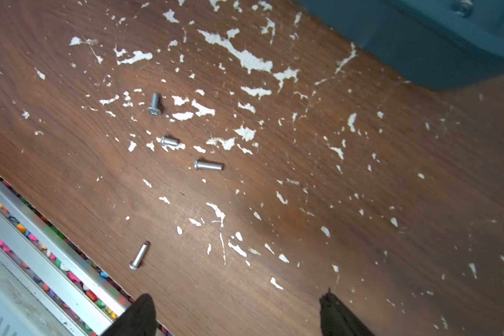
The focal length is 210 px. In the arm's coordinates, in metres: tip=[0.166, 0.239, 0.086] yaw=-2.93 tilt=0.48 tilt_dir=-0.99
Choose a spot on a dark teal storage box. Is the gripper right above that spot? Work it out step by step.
Dark teal storage box: at (447, 49)
Where the gripper would land: (254, 250)
Gap right in the picture ≈ 0.097 m
Gap up in the picture ≈ 0.112 m
Picture right, in the arm's axes = (cos(yaw), sin(yaw)) = (cos(-2.93), sin(-2.93)) = (-0.978, -0.210)
Picture up, in the arm's axes = (-sin(yaw), cos(yaw)) = (0.210, -0.978)
Move = gap right × picture right + gap up × picture up = 0.097 × (-0.978, -0.210) + 0.112 × (0.210, -0.978) = (-0.071, -0.130) m
New position = tip + move = (0.166, 0.239) + (-0.071, -0.130) = (0.095, 0.109) m
Distance to move = √((-0.071)² + (-0.130)²) = 0.148 m
Lined up (within 0.02 m)? 0.148 ≥ 0.02, so no
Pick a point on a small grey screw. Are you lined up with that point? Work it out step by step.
Small grey screw: at (154, 109)
Where the gripper would land: (254, 250)
Gap right in the picture ≈ -0.084 m
Gap up in the picture ≈ 0.108 m
Picture right, in the arm's axes = (cos(yaw), sin(yaw)) = (cos(-2.93), sin(-2.93)) = (-0.978, -0.210)
Picture up, in the arm's axes = (-sin(yaw), cos(yaw)) = (0.210, -0.978)
Move = gap right × picture right + gap up × picture up = -0.084 × (-0.978, -0.210) + 0.108 × (0.210, -0.978) = (0.105, -0.088) m
New position = tip + move = (0.166, 0.239) + (0.105, -0.088) = (0.271, 0.151) m
Distance to move = √(0.105² + (-0.088)²) = 0.137 m
Lined up (within 0.02 m)? 0.137 ≥ 0.02, so no
